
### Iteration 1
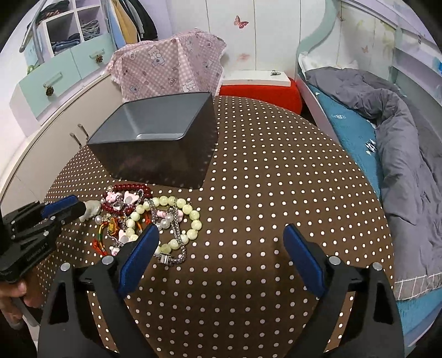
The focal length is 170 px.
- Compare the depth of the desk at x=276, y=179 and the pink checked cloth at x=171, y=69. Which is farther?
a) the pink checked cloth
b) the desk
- a)
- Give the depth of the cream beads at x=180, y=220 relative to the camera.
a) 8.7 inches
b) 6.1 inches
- b)

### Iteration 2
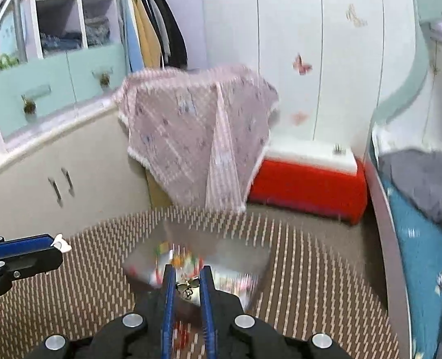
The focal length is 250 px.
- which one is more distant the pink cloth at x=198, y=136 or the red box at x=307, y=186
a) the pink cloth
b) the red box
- b)
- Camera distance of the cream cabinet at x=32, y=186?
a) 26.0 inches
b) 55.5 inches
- a)
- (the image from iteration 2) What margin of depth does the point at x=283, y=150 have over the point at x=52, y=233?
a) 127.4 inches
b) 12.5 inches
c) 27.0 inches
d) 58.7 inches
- c)

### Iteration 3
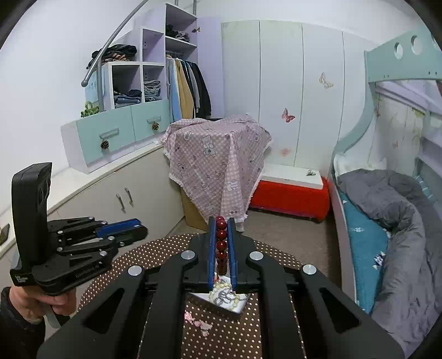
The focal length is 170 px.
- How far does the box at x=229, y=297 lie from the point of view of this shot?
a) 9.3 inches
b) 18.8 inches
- a)
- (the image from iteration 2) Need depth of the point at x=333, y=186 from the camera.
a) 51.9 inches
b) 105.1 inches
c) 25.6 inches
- a)
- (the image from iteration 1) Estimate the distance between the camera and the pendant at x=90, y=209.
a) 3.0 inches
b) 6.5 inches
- b)
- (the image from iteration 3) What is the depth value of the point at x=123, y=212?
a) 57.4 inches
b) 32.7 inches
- b)
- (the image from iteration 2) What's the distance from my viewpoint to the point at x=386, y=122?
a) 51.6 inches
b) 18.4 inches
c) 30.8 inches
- a)
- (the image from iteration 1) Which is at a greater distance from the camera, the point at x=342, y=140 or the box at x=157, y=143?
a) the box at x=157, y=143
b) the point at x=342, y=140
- b)
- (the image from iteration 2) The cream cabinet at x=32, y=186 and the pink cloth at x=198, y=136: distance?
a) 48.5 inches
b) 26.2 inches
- b)
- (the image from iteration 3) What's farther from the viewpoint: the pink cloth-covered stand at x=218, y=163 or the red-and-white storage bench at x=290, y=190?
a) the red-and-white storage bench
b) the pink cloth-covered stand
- a)
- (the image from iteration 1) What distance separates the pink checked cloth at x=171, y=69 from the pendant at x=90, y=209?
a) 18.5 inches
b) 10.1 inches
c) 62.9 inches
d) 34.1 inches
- d)
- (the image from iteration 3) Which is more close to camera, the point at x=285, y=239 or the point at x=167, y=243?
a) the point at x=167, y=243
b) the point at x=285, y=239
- a)
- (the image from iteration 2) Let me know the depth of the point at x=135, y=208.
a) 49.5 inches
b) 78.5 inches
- a)
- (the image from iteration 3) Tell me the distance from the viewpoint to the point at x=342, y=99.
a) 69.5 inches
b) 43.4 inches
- b)
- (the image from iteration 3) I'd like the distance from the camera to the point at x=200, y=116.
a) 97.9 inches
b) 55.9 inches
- b)
